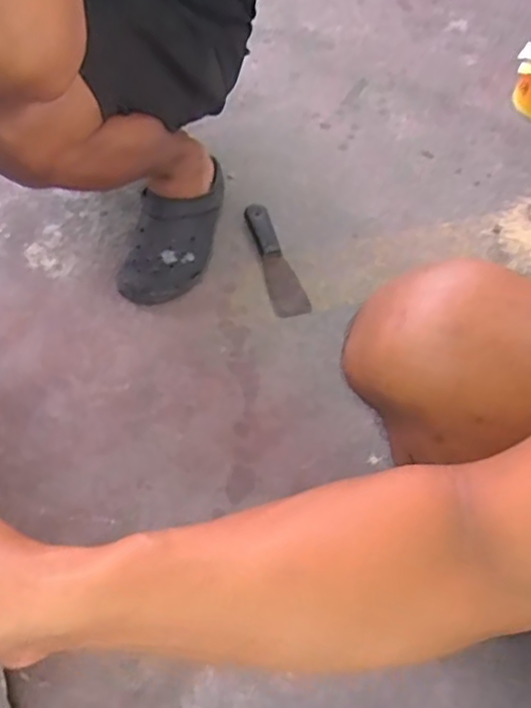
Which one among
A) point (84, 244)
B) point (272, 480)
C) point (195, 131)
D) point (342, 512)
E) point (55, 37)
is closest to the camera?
point (342, 512)

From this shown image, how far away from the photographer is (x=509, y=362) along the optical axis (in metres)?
0.37

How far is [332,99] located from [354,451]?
627 mm

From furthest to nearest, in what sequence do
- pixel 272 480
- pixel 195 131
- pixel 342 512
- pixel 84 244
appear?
pixel 195 131
pixel 84 244
pixel 272 480
pixel 342 512

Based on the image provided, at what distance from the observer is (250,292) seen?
88.7 centimetres

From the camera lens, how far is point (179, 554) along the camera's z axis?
0.28 meters

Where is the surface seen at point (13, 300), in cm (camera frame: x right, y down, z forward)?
(-34.7, -7.3, 85.8)

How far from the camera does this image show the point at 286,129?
42.32 inches

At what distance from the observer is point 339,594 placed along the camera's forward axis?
0.961ft

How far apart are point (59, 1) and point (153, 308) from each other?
0.45 metres

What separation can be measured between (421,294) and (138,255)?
21.11 inches

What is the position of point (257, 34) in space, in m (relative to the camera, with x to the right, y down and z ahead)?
(-0.019, -0.569, 1.178)

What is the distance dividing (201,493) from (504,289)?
43.7cm

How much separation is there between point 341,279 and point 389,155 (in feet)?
0.90

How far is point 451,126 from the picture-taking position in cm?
111.9

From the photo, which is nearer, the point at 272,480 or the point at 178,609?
the point at 178,609

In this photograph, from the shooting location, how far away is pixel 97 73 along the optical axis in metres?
0.74

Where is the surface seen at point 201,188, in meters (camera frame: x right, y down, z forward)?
(-0.092, -0.230, 0.902)

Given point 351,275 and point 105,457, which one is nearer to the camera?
point 105,457

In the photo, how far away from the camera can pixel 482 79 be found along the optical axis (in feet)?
3.94

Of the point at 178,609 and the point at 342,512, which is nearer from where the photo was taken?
the point at 178,609

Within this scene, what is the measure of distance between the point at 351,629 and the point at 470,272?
0.21 m

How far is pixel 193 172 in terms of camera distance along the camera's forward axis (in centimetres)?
86.8
